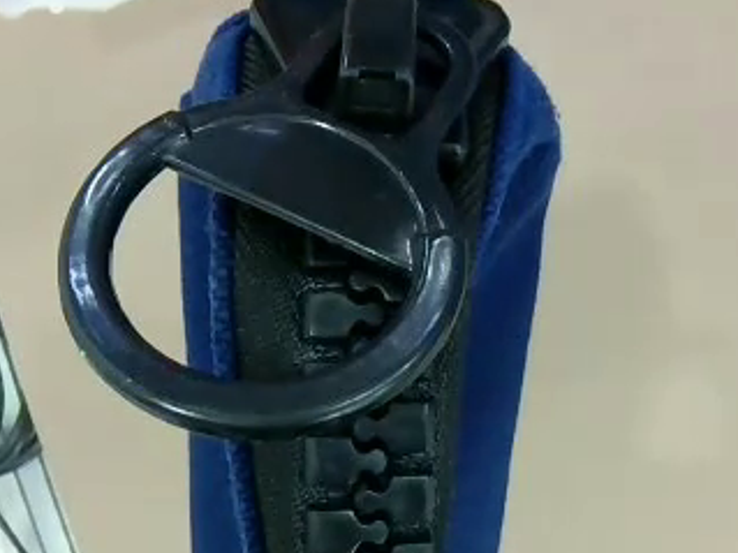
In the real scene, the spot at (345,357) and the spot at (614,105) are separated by 12in, point to point.
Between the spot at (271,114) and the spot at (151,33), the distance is 14in.
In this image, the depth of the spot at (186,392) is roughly 3in.
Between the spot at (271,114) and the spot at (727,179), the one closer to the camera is the spot at (271,114).
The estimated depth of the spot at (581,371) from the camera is 14in.
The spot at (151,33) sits 16in from the camera.
